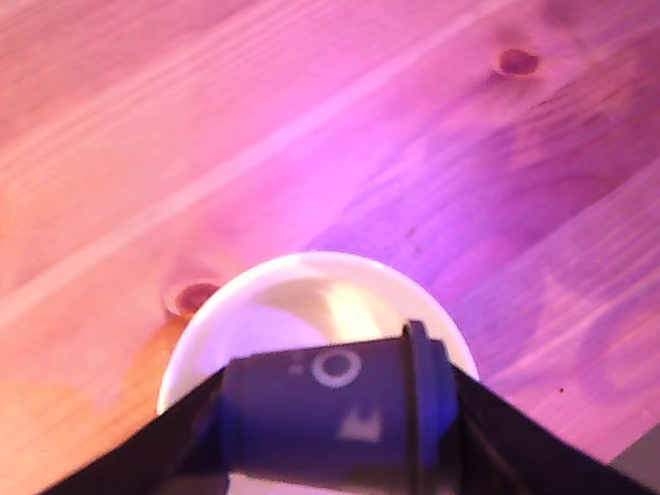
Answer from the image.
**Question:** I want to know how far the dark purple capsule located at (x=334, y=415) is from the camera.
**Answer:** around 0.105 m

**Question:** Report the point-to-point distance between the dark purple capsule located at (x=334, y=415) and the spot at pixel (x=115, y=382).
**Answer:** around 0.151 m

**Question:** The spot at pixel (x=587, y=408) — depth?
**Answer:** around 0.261 m

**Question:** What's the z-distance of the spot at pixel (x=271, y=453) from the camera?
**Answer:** around 0.108 m

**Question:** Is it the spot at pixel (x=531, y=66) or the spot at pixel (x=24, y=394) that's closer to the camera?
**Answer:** the spot at pixel (x=24, y=394)

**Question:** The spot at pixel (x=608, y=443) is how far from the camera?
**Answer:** around 0.261 m

